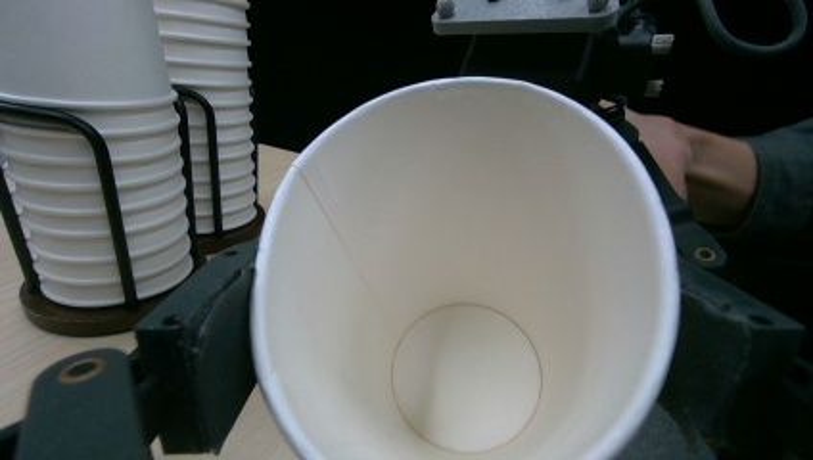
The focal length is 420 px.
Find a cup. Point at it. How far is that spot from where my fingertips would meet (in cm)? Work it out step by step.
Where the fingertips would meet: pixel (442, 258), depth ≈ 11.4 cm
Cup: pixel (461, 238), depth ≈ 11.5 cm
Forward = object depth - fingertip depth = 11.5 - 11.4 = 0.1 cm
Right of the fingertips ≈ 0.5 cm
Down from the fingertips ≈ -0.5 cm
Total distance = √(forward² + right² + down²) = √(0.1² + 0.5² + (-0.5)²) = 0.7 cm
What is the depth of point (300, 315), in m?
0.09
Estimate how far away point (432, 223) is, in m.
0.11
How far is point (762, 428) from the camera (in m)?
0.06
